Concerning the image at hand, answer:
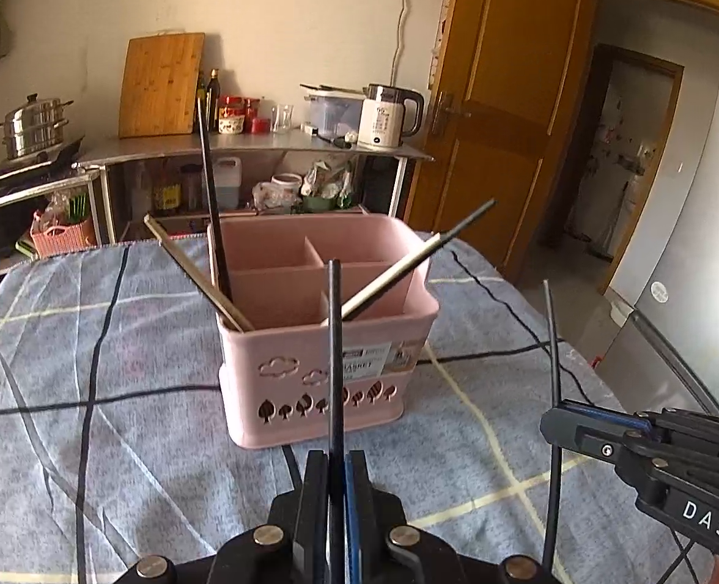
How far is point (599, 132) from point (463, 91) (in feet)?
7.77

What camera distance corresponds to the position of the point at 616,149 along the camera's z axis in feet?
9.44

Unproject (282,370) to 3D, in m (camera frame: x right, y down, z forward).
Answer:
(-0.049, 0.049, 0.231)

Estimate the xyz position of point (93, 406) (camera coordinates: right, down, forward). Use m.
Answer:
(-0.227, 0.087, 0.250)

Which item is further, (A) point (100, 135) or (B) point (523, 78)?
(B) point (523, 78)

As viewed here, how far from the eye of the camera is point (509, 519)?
23.3 cm

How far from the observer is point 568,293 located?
2.40m

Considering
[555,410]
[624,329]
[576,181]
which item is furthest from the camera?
[576,181]

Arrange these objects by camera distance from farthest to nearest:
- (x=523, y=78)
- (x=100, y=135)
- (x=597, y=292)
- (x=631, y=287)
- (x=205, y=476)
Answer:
(x=597, y=292), (x=631, y=287), (x=523, y=78), (x=100, y=135), (x=205, y=476)

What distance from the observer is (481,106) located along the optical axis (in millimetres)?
1367

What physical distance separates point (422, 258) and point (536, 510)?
0.729 feet

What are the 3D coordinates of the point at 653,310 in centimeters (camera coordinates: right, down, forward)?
(78.6, 0.2, 78.0)

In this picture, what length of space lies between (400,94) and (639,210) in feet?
7.14

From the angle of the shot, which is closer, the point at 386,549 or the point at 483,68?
the point at 386,549

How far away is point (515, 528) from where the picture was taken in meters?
0.23

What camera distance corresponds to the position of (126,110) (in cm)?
116.6

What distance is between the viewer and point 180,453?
23.6 centimetres

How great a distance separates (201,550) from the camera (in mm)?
180

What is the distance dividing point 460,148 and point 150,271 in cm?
135.5

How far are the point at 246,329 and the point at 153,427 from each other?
0.424 ft

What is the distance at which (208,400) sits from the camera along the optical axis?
286 mm

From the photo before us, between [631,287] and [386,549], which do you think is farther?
[631,287]

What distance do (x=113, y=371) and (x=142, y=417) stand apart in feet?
0.22
